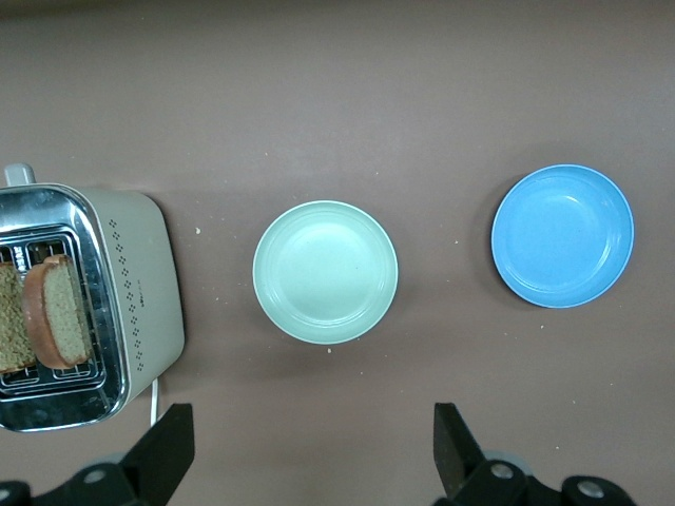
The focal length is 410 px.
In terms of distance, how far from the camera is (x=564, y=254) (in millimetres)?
576

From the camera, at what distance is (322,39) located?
553mm

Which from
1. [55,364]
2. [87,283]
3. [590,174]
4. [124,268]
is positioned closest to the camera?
[55,364]

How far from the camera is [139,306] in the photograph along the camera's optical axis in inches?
17.99

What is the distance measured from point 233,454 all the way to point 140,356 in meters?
0.26

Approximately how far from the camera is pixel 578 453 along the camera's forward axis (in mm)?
618

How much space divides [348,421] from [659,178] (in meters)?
0.57

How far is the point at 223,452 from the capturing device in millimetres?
613

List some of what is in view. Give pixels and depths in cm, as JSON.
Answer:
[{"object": "blue plate", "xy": [561, 236], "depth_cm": 57.4}, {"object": "pale green plate", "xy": [325, 272], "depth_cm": 57.9}]

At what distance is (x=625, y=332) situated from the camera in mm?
597

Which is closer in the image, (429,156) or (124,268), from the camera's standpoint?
(124,268)

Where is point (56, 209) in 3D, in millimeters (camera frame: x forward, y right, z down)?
(393, -276, -47)

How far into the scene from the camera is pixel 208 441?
0.61 m

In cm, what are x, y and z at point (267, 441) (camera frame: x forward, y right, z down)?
(61.2, -11.0, 27.6)

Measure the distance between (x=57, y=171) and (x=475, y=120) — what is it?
588mm

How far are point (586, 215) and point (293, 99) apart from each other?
0.44 meters

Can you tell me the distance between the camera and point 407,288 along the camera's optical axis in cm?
58.9

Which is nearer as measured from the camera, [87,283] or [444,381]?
[87,283]
